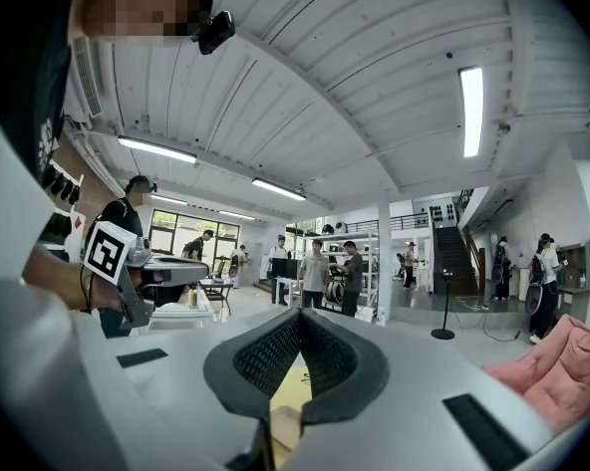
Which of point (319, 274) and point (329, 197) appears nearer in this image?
point (319, 274)

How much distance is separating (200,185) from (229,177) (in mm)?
1113

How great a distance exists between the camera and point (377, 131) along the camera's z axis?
1.62 metres

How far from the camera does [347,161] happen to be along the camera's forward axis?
237.2 cm

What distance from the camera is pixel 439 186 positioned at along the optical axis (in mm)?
2235

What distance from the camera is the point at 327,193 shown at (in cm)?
374.0

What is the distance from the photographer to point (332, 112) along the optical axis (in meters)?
1.28

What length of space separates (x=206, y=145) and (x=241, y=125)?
82.0 centimetres

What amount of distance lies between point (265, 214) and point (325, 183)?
102.38 inches

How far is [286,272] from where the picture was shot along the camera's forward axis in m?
3.58

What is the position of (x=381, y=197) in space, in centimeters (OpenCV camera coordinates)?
(202.3, -89.6, 320.0)

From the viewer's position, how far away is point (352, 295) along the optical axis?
2.07 meters

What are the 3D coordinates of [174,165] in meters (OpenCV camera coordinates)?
(-2.603, -1.498, 2.624)

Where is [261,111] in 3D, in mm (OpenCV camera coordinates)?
(-418, -1511, 1515)

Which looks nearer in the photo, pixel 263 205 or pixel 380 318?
pixel 380 318

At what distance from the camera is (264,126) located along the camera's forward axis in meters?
1.78

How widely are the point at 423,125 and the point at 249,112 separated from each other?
2.19m

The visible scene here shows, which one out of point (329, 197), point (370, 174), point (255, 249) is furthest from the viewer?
point (255, 249)

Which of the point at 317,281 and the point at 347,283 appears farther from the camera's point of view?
the point at 317,281

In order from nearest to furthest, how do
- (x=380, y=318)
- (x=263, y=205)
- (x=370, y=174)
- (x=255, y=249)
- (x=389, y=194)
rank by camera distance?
1. (x=380, y=318)
2. (x=370, y=174)
3. (x=389, y=194)
4. (x=263, y=205)
5. (x=255, y=249)

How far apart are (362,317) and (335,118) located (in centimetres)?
194.6

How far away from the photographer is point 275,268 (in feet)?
12.44

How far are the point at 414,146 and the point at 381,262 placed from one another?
2312 mm
